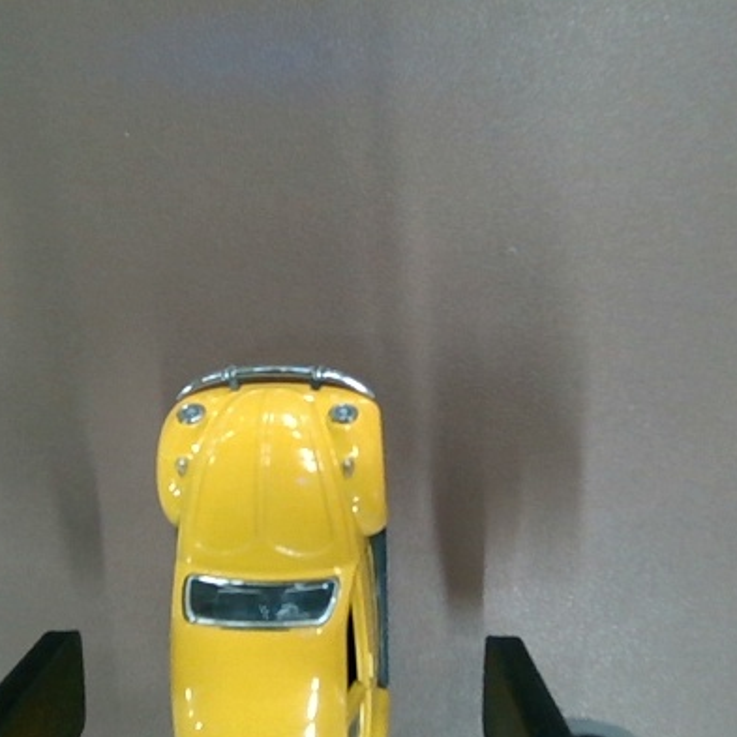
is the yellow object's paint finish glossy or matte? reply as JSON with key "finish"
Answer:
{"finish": "glossy"}
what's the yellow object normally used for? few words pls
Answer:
playing with, as a toy car
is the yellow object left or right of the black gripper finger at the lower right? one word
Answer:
left
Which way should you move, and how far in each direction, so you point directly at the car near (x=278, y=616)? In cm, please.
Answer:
left 0.1 cm, then up 2.0 cm
